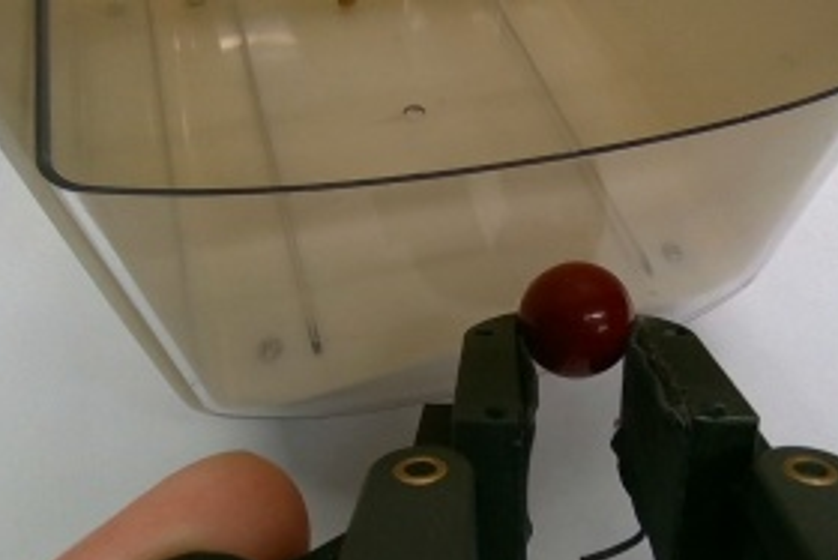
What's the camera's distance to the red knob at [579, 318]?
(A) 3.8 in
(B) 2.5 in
(A)
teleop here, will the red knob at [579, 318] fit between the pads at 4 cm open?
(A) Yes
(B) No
(A)
